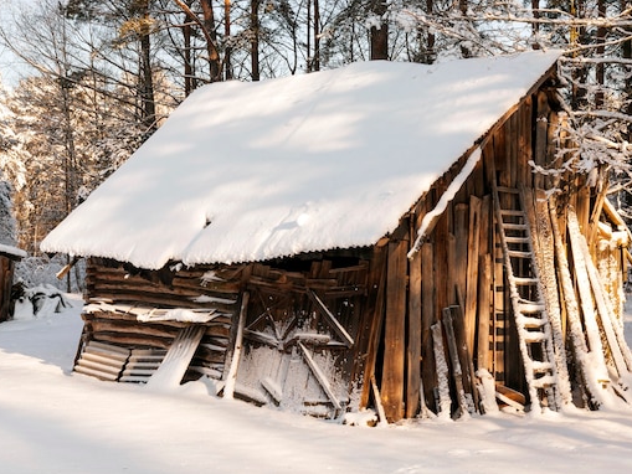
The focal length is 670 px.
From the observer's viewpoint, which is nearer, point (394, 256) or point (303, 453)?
point (303, 453)

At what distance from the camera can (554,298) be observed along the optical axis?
950cm

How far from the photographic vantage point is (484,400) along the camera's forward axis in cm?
885

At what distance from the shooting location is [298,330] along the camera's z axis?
9125mm

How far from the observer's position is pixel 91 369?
37.5ft

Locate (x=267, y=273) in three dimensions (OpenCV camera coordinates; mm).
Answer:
(-690, 521, 9522)

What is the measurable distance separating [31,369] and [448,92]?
8.49 m

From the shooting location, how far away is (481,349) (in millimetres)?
9130

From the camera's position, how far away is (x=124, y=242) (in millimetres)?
10698

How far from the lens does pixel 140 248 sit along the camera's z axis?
33.9 feet

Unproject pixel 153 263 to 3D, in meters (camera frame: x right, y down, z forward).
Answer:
(-2.42, 0.40, 9.92)

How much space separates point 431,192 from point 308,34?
1512 centimetres

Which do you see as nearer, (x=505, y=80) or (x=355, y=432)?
(x=355, y=432)

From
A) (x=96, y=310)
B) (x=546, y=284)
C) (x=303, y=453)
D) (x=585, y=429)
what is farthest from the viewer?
(x=96, y=310)

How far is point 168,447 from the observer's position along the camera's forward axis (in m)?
6.94

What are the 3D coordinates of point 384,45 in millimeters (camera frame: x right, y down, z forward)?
(1823, -5126, 17911)

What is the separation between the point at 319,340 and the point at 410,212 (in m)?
2.12

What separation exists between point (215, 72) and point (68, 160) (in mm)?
13819

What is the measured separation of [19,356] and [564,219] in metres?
10.4

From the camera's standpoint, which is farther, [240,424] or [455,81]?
[455,81]

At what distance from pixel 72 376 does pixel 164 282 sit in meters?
2.47

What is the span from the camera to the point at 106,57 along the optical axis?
2016 centimetres

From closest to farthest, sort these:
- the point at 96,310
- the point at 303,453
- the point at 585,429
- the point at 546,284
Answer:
the point at 303,453 → the point at 585,429 → the point at 546,284 → the point at 96,310
